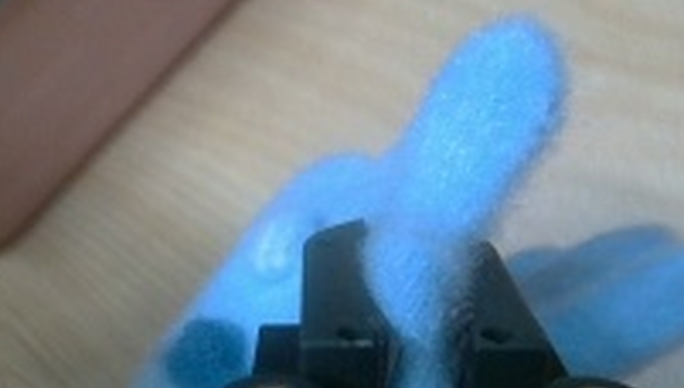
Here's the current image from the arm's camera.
The surface at (648, 93) is how far from the camera? Reply in plain English.
It's about 21.6 cm away.
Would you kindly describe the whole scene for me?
A fuzzy, bright blue soft object is at the black jaws of a gripper, with part of it rising up above them. Behind it is a light surface with a wood-grain look, and a reddish-brown object fills the upper left corner. The picture is somewhat blurry.
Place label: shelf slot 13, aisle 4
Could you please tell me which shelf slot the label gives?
Shelf slot 13
So how far away from us is the surface at (495, 372) in this picture? Reply in plain English.
Close to 7.3 cm.
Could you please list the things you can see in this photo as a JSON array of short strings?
["blue fuzzy soft object", "black gripper jaws", "light wood-grain surface", "reddish-brown object at the upper left"]
